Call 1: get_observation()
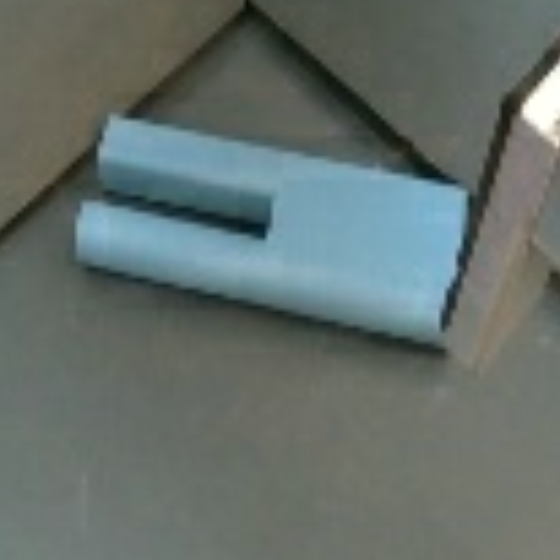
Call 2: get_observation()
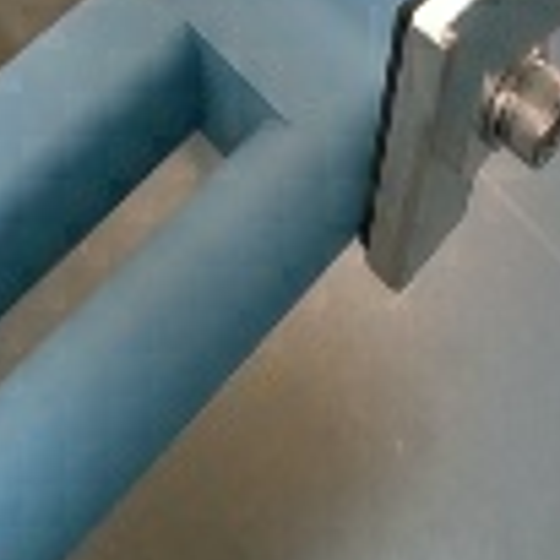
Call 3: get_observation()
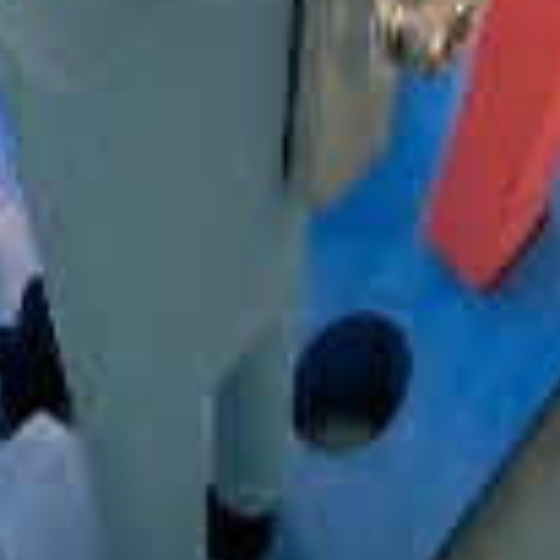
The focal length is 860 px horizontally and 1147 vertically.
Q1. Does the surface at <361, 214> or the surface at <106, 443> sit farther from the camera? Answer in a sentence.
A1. Of the surface at <361, 214> and the surface at <106, 443>, the more distant from the viewpoint is the surface at <361, 214>.

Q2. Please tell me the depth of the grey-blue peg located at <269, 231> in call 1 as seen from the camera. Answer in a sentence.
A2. From the lens, the grey-blue peg located at <269, 231> in call 1 is about 335 millimetres away.

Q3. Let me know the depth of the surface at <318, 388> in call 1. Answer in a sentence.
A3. From the lens, the surface at <318, 388> in call 1 is about 326 millimetres away.

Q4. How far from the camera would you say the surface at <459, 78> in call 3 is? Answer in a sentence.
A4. The distance from the camera to the surface at <459, 78> in call 3 is 330 millimetres.

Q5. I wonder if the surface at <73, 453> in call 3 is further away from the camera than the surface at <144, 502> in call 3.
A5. yes

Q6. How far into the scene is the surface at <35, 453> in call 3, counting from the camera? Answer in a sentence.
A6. Measured from the camera, the surface at <35, 453> in call 3 is 246 millimetres away.

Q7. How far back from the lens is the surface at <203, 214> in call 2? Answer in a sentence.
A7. The camera is separated from the surface at <203, 214> in call 2 by 119 millimetres.

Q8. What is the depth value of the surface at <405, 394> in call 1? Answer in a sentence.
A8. From where the picture was taken, the surface at <405, 394> in call 1 is about 327 millimetres away.

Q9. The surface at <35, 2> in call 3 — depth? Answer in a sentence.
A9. The camera depth at the surface at <35, 2> in call 3 is 109 millimetres.

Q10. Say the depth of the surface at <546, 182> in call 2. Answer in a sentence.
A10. In camera coordinates, the surface at <546, 182> in call 2 has a depth of 284 millimetres.

